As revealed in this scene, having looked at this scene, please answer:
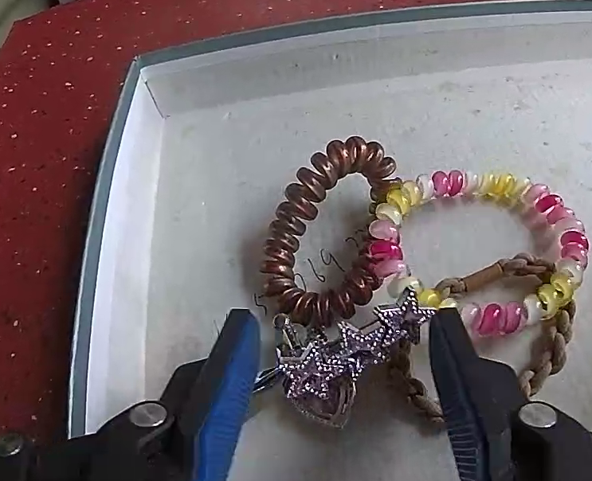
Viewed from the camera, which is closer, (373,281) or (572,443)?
(572,443)

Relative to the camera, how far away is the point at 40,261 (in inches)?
7.41

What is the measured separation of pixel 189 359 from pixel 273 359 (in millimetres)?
28

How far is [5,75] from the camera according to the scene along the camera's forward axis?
278 millimetres

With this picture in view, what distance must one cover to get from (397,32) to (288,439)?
16.1 cm

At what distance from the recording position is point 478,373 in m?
0.09

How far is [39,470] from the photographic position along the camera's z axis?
71mm

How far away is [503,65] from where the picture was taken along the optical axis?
0.666ft

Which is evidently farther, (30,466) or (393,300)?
(393,300)

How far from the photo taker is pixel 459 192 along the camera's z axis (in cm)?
16.2

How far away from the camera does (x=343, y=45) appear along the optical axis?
19.3cm

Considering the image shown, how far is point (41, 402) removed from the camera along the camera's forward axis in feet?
0.50

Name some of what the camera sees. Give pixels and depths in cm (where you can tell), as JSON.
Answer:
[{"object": "silver star hair clip", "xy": [362, 341], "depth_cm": 13.0}, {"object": "grey tray", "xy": [115, 162], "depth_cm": 16.2}, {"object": "brown coil hair tie", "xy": [307, 225]}, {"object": "heart pendant", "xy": [323, 396], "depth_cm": 13.0}, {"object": "pink-yellow bead bracelet", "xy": [498, 193]}, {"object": "braided brown bracelet", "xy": [538, 361]}]

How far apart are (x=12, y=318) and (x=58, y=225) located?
0.05 metres

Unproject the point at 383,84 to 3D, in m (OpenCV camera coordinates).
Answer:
(0.038, -0.068, 0.205)

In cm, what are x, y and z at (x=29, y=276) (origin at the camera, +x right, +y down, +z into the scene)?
(-11.2, 1.7, 18.4)

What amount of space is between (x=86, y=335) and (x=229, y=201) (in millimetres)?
78

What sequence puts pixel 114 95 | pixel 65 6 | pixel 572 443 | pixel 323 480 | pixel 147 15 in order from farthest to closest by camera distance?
pixel 65 6 > pixel 147 15 > pixel 114 95 > pixel 323 480 > pixel 572 443
